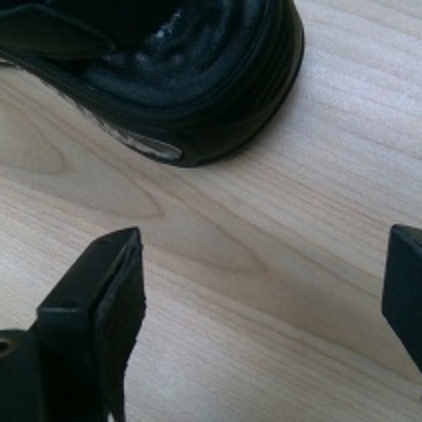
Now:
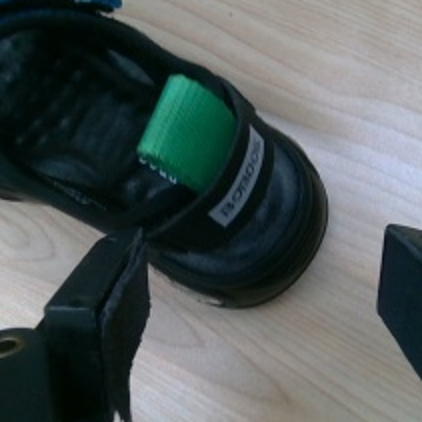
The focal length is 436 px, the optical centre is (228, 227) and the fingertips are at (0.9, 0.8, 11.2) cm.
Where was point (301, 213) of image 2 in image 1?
[268, 20]
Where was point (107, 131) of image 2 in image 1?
out of view
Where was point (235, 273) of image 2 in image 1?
[186, 102]
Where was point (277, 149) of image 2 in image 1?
out of view
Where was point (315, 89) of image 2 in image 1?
out of view
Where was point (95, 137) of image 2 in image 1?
out of view
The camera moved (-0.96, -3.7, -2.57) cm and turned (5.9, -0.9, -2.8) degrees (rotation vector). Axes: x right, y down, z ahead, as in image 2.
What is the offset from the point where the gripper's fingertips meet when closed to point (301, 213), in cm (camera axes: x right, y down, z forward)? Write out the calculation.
Same point in image 1: (268, 20)
Lens distortion: small
With the camera's turn undone = (268, 20) rotated by (-5.9, 0.9, 2.8) degrees = (282, 75)
Parallax in y = 75 - 213 = -138 px
Pixels from centre = 75 - 227 = -152 px
Depth = (focal length × move down - pixels from centre × move ahead) / parallax = (436 × (-3.7) - (-152) × (-2.57)) / (-138) = (-1613.2 - 390.64) / (-138) = -2003.84 / (-138) = 14.5 cm
Right of the camera = (x - centre x) × depth / focal length = (301 - 228) × 14.5 / 436 = 2.4 cm
Down from the camera = (y - centre y) × depth / focal length = (213 - 227) × 14.5 / 436 = -0.5 cm
From the fingertips = (right, down, depth) - fingertips = (2.4, -0.5, 14.5) - (0.9, 0.8, 11.2) = (1.5, -1.3, 3.3) cm
Would the fingertips close on that exact spot? no
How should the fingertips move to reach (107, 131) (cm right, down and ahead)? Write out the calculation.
Same point in image 1: out of view, so can't triangulate
Depth by eye ≈ 17.1 cm
Right of the camera = (x - centre x) × depth / focal length = (107 - 228) × 17.1 / 436 = -4.7 cm
Down from the camera = (y - centre y) × depth / focal length = (131 - 227) × 17.1 / 436 = -3.8 cm
From the fingertips = (right, down, depth) - fingertips = (-4.7, -3.8, 17.1) - (0.9, 0.8, 11.2) = (-5.6, -4.6, 5.9) cm
Would the fingertips close on that exact spot? no
